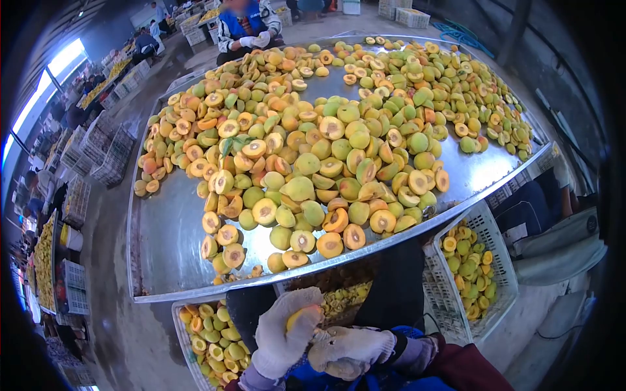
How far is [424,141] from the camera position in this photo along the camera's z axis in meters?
0.509

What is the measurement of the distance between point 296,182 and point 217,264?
0.996 ft

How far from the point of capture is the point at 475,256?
2.014 ft

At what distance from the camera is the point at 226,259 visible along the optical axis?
45.4 centimetres

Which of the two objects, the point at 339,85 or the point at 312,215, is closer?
the point at 312,215

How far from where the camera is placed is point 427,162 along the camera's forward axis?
51.7 cm

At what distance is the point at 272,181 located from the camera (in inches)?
20.50

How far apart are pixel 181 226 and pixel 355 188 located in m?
0.560

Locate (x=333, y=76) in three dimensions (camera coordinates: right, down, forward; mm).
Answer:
(119, -529, 783)

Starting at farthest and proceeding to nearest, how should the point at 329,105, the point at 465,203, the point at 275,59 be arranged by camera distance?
the point at 275,59, the point at 329,105, the point at 465,203

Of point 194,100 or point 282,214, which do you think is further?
point 194,100

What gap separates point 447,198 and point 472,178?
0.170 m

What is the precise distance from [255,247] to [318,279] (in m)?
0.325

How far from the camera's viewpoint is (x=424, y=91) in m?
0.577

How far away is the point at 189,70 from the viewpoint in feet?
6.088

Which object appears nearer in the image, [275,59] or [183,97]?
[183,97]

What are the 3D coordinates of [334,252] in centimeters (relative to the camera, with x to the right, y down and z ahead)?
(6.6, 14.2, 46.8)

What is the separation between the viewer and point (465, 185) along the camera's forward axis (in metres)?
0.518

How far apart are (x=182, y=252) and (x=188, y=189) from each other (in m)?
0.227

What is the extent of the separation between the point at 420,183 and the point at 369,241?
0.213 metres

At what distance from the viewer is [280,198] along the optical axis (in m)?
0.524

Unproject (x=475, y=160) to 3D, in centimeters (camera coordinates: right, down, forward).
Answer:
(64.0, -12.5, 54.8)

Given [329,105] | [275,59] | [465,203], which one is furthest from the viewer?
[275,59]
